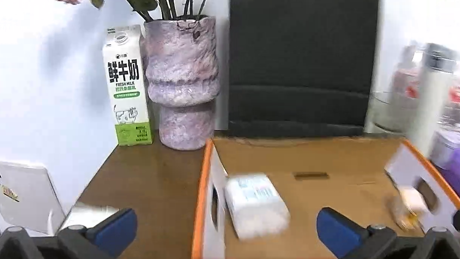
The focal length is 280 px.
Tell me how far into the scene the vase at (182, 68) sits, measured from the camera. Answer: approximately 44.5 cm
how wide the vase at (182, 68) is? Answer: approximately 12.7 cm
